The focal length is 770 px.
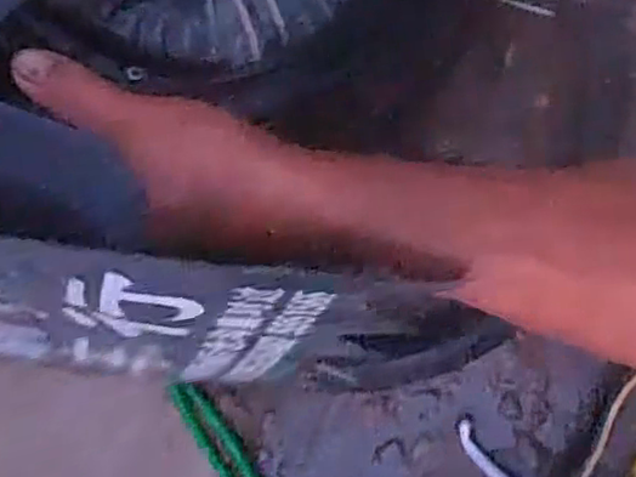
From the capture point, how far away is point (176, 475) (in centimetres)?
61.3

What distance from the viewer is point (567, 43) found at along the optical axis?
58.2cm

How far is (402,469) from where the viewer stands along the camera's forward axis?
58.7 cm

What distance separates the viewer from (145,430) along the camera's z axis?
62.0 centimetres

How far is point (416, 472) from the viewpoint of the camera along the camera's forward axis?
0.585 m

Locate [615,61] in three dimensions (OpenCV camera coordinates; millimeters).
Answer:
(236, -139, 575)

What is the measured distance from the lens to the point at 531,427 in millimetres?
570

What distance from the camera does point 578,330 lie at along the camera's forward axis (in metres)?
0.291

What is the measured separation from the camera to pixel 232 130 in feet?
1.057

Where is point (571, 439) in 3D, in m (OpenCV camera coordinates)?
(0.185, 0.144, 0.564)

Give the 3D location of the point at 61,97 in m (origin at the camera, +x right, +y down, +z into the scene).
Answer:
(-0.104, -0.060, 0.334)

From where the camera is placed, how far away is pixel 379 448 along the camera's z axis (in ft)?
1.939
